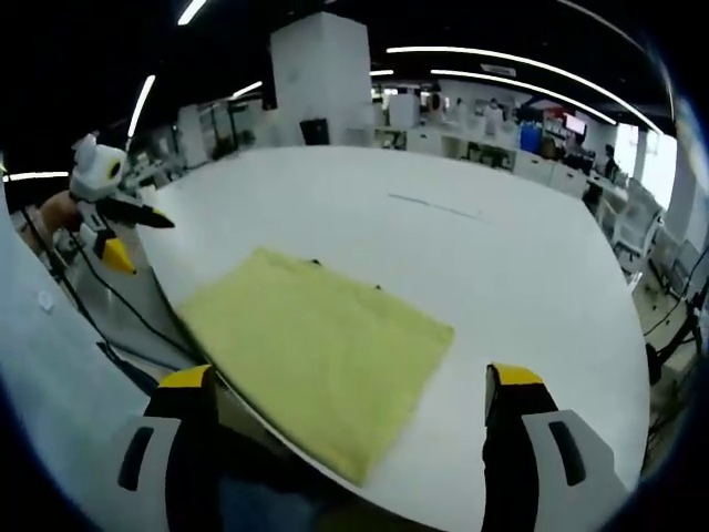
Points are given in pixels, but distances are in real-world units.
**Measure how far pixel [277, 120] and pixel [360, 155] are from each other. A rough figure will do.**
2.8m

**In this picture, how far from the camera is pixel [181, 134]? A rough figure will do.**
4.2m

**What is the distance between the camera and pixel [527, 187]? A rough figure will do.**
0.7m

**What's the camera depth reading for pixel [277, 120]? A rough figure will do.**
3.0m

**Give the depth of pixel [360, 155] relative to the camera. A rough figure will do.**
1.1m

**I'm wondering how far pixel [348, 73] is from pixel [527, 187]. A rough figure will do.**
2.9m

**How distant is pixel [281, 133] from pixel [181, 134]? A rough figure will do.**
3.9m

